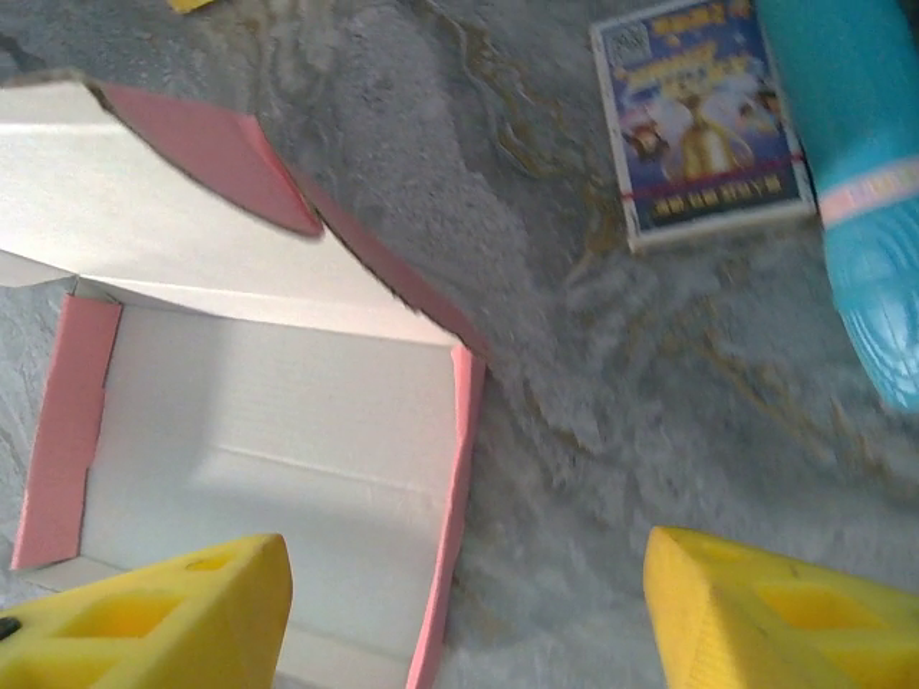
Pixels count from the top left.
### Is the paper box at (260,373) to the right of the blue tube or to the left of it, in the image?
Left

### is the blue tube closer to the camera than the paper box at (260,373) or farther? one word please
Closer

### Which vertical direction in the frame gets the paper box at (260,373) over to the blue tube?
Up

